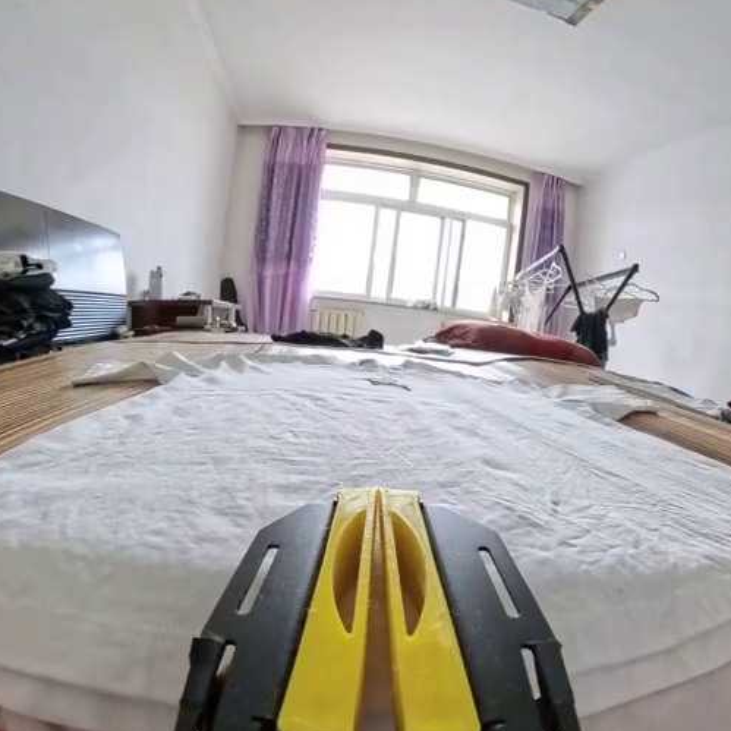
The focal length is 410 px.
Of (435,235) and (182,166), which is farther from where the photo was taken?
(435,235)

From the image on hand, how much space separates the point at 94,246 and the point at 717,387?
4753 mm

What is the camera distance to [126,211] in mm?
2691

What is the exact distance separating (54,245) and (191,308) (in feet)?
4.196

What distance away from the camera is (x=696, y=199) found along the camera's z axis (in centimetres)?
316.2

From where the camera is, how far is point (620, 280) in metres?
4.057

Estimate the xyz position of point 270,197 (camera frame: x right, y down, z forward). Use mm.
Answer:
(-1160, -2154, 5108)

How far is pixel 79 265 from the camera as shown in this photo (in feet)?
6.614

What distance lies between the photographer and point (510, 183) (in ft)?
17.568

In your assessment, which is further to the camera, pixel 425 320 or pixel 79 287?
pixel 425 320

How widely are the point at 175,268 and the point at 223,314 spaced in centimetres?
78.0

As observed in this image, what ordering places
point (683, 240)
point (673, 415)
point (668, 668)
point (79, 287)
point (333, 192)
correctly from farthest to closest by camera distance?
point (333, 192), point (683, 240), point (79, 287), point (673, 415), point (668, 668)

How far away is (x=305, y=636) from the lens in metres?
0.068

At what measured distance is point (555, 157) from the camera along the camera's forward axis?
4648mm

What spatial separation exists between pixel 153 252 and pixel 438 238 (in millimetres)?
3613

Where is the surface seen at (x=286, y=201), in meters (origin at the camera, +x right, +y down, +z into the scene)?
(-0.966, -2.093, 5.148)

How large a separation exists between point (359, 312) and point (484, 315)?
5.389 feet

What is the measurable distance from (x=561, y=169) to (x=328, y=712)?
19.744ft

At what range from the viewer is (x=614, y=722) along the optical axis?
137 mm

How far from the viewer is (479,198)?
5493 millimetres

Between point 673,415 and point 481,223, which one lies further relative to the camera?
point 481,223

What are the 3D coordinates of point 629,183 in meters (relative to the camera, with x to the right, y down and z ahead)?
(2.902, -2.282, 4.130)

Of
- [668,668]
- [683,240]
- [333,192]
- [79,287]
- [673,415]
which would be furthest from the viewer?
[333,192]
